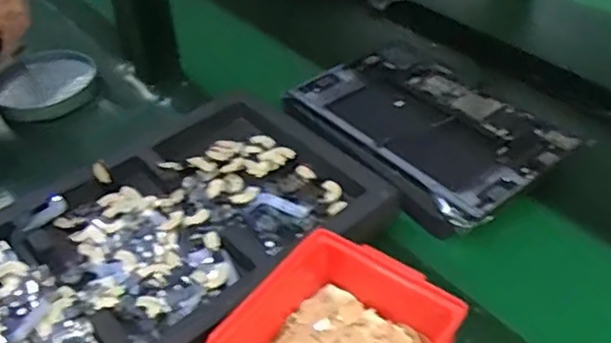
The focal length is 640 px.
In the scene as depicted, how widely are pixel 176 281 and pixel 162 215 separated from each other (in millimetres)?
73

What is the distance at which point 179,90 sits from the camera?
69.4cm

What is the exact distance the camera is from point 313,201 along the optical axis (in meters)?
0.551

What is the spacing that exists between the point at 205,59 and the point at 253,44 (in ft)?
0.320

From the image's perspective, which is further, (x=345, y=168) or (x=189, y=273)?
(x=345, y=168)

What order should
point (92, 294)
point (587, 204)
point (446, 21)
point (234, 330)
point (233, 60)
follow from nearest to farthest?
1. point (234, 330)
2. point (92, 294)
3. point (587, 204)
4. point (446, 21)
5. point (233, 60)

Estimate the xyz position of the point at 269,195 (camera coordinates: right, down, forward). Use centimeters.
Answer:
(-3.2, 2.1, 55.6)

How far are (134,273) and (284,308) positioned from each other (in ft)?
0.418

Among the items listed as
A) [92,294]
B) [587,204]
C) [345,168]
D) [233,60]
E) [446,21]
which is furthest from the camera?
[233,60]

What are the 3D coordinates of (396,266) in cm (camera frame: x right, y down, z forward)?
(6.2, 6.4, 43.1)

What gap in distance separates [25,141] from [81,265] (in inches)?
10.02

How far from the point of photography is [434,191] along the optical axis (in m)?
0.549

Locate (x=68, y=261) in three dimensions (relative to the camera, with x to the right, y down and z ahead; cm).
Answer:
(-18.9, 7.2, 51.4)

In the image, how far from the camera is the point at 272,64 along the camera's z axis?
46.72 inches

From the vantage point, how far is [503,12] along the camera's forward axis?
1124 mm

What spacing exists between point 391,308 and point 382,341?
2.8 centimetres

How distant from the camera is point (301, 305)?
467mm

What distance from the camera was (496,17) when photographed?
1138 millimetres

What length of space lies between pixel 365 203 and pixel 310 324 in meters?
0.114

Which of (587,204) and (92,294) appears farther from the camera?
(587,204)

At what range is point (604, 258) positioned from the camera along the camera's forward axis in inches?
25.16

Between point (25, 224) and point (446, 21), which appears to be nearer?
point (25, 224)

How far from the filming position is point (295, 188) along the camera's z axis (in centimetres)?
56.4
